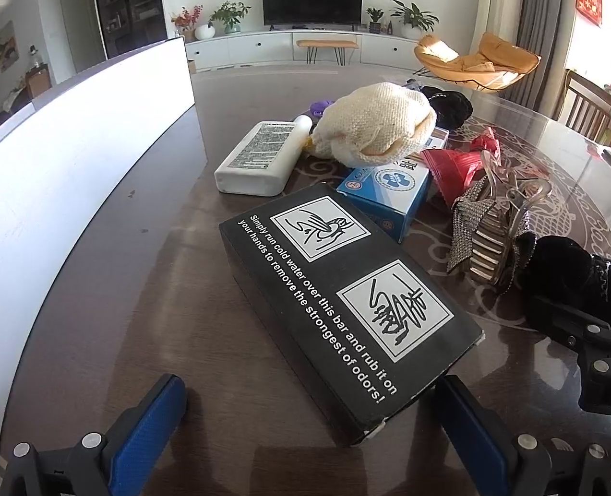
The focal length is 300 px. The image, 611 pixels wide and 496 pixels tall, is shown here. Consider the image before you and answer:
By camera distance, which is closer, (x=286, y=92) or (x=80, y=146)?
(x=80, y=146)

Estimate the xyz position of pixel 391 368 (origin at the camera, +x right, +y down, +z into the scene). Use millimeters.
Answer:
(26, 35, 80)

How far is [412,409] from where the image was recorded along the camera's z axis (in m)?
0.100

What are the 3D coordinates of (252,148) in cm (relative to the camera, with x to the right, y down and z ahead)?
(-3.8, -7.3, 20.6)

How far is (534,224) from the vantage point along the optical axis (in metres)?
0.182

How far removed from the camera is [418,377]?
0.077m

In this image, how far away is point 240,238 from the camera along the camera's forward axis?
0.117 metres

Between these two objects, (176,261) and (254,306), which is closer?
(254,306)

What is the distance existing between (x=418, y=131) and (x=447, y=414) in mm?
136

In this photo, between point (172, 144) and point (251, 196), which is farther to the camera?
point (172, 144)

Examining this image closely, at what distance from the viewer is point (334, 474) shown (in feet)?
0.276

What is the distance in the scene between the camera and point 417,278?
0.337ft

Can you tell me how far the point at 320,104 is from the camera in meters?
0.264

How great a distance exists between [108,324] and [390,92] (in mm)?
194

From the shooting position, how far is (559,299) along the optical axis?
0.345 feet

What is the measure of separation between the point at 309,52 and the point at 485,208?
277.7cm

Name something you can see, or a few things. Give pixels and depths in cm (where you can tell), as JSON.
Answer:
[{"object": "white bottle", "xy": [263, 157], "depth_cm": 19.5}, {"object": "blue-and-white carton", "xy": [388, 191], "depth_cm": 15.6}, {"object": "white board", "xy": [52, 191]}, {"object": "dark bench", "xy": [327, 44], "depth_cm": 203.9}, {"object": "black box", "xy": [349, 306], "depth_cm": 9.5}]

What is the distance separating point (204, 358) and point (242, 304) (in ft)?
0.104
